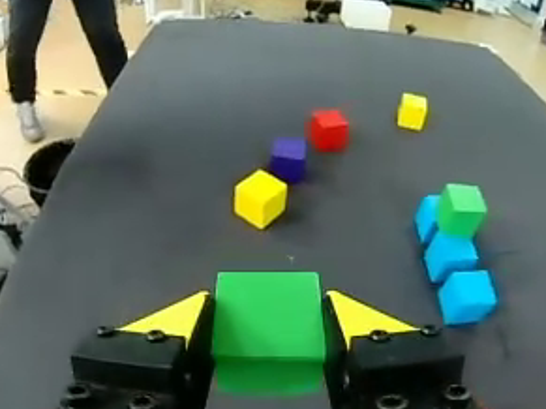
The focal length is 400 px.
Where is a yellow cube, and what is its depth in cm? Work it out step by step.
Pixel: (259, 196)
Endpoints: (237, 184), (282, 211)
Apparent size = √((282 - 237)² + (211 - 184)²) = 52 px
Physical size ≈ 4.3 cm
Distance from the camera = focal length · physical size / apparent size = 400 · 4.3 / 52 = 33.1 cm
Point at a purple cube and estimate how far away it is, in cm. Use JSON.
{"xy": [289, 152], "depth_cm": 35.5}
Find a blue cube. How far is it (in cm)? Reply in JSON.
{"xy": [468, 299], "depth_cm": 24.1}
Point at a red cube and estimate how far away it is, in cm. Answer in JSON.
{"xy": [327, 128], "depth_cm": 39.8}
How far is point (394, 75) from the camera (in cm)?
57.5
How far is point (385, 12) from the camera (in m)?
2.38
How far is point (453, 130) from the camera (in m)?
0.47
